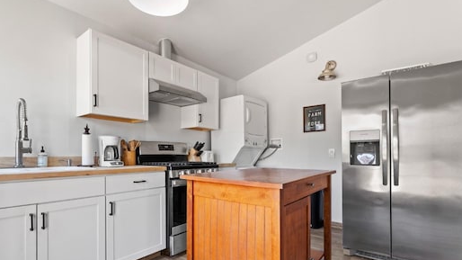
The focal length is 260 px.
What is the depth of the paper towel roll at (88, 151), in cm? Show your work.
Endpoints: (87, 134), (87, 166)
True size ≈ 30.7 cm
Apparent size = 166 - 134 = 32 px
Distance = focal length * true size / apparent size = 260 * 30.7 / 32 = 249.4 cm
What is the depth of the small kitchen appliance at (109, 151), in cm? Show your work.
Endpoints: (109, 135), (109, 166)
True size ≈ 31.4 cm
Apparent size = 166 - 135 = 31 px
Distance = focal length * true size / apparent size = 260 * 31.4 / 31 = 263.4 cm
